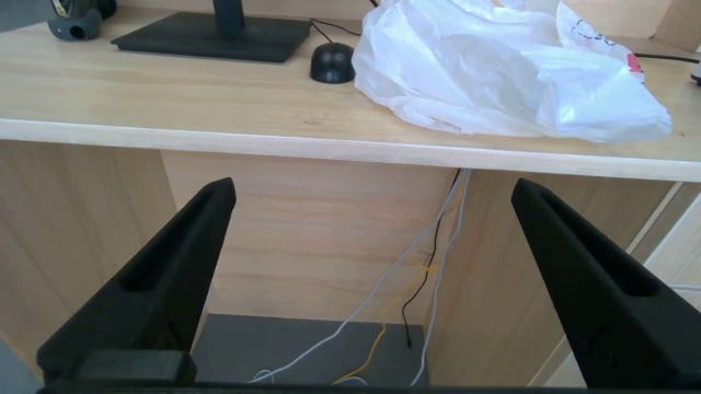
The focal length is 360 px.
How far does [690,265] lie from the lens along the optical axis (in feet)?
1.247

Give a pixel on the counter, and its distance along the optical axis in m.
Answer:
(219, 109), 0.343 m

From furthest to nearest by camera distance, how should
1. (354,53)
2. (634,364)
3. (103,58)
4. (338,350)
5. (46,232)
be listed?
(338,350), (46,232), (103,58), (354,53), (634,364)

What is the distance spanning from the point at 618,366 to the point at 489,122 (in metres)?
0.251

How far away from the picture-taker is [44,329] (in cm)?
56.5

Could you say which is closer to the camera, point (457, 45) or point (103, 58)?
point (457, 45)

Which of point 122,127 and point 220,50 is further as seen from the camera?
point 220,50

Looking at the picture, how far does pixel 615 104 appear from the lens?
0.227 meters

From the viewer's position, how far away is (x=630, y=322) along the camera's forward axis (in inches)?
2.93

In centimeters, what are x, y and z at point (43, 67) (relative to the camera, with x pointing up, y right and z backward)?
(16.1, -35.6, -41.6)

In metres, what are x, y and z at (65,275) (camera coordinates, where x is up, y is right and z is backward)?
(-0.118, -0.470, -0.593)

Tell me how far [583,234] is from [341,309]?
3.568ft

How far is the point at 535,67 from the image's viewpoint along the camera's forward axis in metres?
0.224

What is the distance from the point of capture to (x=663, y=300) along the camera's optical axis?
7.8cm

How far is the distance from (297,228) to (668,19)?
34.97 inches

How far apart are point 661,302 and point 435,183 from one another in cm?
79.0

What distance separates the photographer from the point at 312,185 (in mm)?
871

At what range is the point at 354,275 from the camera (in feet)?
3.427
